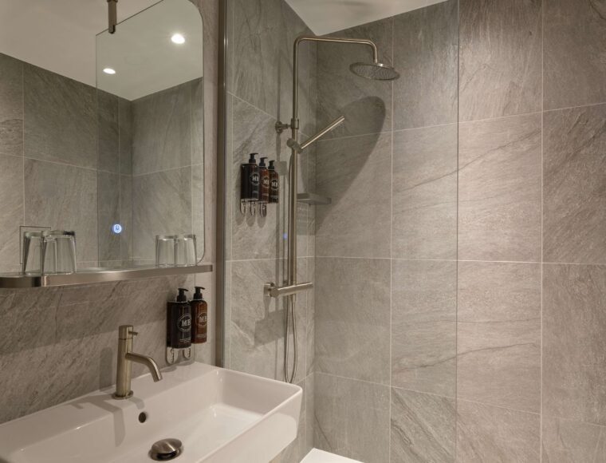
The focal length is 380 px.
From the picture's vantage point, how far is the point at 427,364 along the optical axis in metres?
1.41

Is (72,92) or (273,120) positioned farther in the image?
(273,120)

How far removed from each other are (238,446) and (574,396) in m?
1.55

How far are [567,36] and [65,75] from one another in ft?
6.46

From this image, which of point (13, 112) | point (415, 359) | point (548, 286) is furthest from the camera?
point (548, 286)

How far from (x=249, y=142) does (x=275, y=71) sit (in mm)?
302

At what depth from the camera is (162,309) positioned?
1204mm

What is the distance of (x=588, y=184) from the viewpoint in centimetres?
163

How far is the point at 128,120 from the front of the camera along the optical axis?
43.6 inches

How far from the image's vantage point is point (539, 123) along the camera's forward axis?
67.3 inches

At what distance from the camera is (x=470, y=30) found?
183cm

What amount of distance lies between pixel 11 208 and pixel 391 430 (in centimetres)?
139

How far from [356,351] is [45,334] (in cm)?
101

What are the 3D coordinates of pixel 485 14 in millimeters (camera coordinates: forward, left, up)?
(1807, -878, 1039)

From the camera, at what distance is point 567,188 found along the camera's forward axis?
1.66 metres

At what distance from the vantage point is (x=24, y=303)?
854 mm

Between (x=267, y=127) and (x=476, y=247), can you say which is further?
(x=476, y=247)

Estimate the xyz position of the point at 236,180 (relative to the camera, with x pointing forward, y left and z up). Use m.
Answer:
(1.43, 0.25, 0.20)

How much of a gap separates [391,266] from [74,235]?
1016mm

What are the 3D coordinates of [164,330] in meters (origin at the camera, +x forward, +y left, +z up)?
(1.21, 0.45, -0.32)

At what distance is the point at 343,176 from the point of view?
142cm

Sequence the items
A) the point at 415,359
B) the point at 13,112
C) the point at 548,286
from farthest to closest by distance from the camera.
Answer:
the point at 548,286, the point at 415,359, the point at 13,112

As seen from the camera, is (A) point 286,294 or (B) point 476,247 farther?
(B) point 476,247
